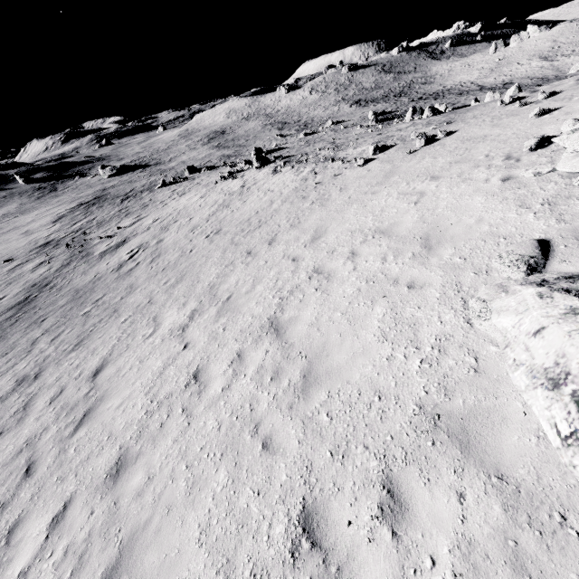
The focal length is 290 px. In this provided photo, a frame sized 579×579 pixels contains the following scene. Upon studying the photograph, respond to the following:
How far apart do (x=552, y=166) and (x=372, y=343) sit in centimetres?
605

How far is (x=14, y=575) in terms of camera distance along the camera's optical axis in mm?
4750

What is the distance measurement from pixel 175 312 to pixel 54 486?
515cm

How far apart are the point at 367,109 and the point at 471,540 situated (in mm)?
68170

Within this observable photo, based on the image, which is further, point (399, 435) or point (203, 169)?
point (203, 169)

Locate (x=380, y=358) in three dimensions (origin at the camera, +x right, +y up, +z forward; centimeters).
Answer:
(162, -124, 517)

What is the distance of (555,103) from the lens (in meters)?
9.97

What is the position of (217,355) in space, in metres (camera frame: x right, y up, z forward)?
(-1.78, -1.63, 7.18)

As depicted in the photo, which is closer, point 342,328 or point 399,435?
point 399,435

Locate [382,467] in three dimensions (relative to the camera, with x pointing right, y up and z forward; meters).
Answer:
(1.24, -2.38, 3.87)

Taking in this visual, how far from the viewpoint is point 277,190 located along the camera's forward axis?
17562 mm

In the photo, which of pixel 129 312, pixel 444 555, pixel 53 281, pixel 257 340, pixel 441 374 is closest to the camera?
pixel 444 555

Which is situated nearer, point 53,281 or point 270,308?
point 270,308

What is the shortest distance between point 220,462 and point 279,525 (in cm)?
148

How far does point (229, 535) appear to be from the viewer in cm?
399

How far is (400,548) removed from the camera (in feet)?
10.5

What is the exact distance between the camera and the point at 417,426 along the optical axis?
4051 mm

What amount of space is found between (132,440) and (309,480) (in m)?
4.12

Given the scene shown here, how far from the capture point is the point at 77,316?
12383mm

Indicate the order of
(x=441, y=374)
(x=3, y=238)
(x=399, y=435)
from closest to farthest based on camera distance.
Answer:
(x=399, y=435) → (x=441, y=374) → (x=3, y=238)

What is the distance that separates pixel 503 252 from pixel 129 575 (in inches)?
317

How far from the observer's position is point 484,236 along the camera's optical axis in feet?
20.4

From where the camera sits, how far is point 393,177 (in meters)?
11.2
